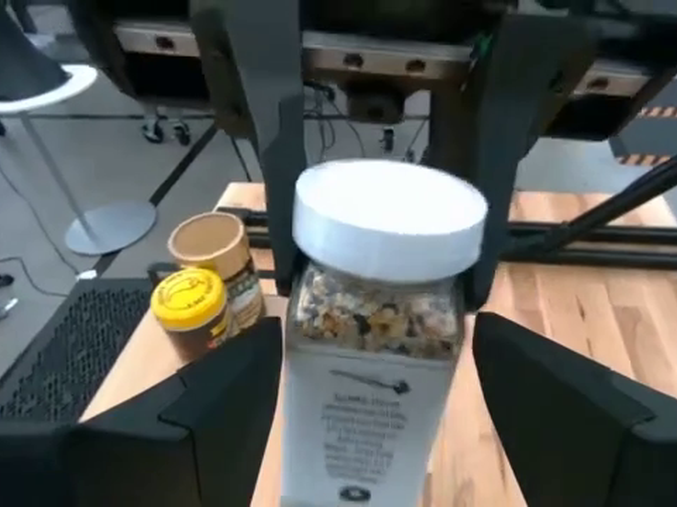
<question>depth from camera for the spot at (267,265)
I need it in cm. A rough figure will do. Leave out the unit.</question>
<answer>70</answer>
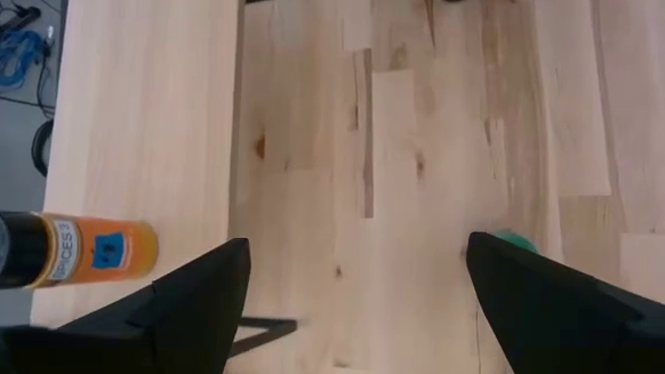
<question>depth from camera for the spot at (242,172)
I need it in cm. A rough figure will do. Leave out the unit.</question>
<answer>45</answer>
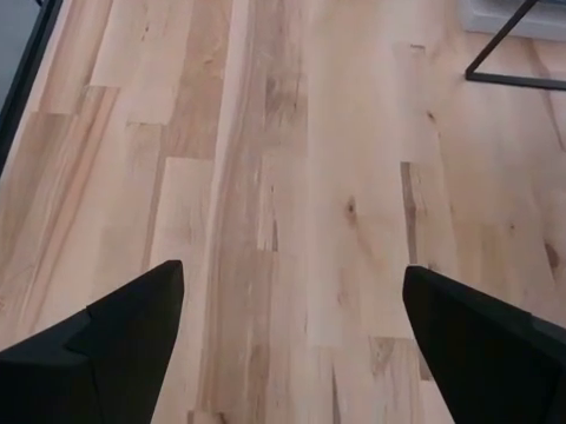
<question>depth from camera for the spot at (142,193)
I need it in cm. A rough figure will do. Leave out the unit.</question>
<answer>33</answer>
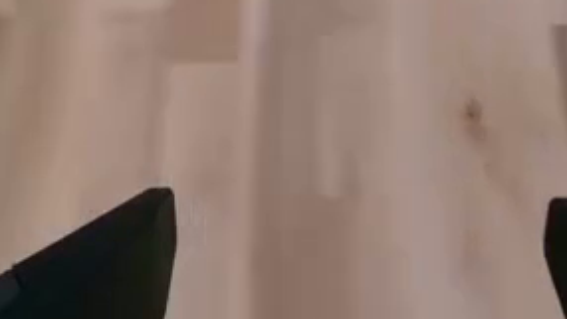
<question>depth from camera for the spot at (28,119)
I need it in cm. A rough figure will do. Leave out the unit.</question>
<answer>36</answer>
